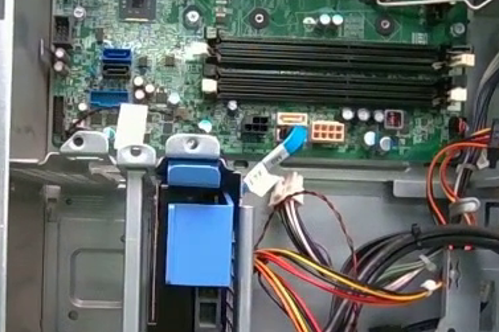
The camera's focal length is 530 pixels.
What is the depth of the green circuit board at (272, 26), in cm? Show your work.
Real span ≈ 23.5 cm
Edge pixels: (64, 26), (465, 26)
Apparent span = 465 − 64 = 401 px
Distance from the camera = focal length × real span / apparent span = 530 × 23.5 / 401 = 31.1 cm
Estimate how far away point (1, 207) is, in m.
0.157
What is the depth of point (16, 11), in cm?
24.4
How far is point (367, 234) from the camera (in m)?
0.321
